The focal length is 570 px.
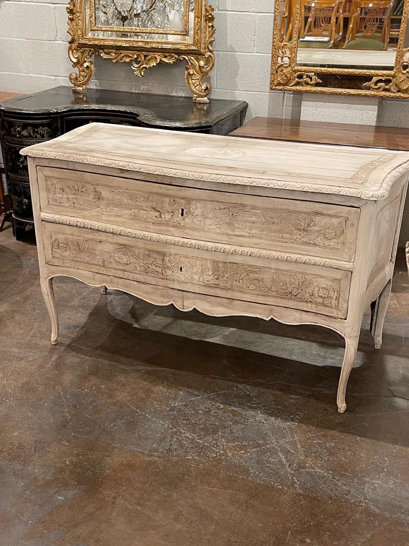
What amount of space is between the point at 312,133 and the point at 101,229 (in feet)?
4.88

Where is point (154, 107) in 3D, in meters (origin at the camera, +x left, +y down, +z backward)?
(0.32, -1.04, -3.58)

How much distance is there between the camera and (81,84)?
3938 mm

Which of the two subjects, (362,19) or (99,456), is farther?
(362,19)

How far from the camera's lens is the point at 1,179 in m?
4.23

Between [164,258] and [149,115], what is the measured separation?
134 cm

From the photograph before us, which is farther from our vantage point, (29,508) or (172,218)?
(172,218)

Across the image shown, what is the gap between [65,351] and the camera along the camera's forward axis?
8.92ft

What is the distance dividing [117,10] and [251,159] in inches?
79.4

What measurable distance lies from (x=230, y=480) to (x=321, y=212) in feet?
3.25

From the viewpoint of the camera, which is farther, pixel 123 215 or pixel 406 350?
pixel 406 350

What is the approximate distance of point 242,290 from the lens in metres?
2.25

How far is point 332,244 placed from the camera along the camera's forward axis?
6.73 feet

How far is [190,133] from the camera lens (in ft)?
8.84

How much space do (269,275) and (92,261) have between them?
80cm

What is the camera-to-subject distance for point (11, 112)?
138 inches

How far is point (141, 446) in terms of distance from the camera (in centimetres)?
212

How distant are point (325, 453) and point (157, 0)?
9.57 feet

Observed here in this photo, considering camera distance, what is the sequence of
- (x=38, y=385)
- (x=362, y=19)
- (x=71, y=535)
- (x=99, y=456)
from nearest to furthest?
1. (x=71, y=535)
2. (x=99, y=456)
3. (x=38, y=385)
4. (x=362, y=19)

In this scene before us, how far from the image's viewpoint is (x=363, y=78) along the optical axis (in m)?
3.39

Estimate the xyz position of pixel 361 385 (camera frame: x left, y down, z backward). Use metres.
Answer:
(-0.69, 0.49, -2.50)

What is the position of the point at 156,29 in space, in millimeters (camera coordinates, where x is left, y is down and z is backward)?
(310, -1565, -3656)

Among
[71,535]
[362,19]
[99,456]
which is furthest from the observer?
[362,19]
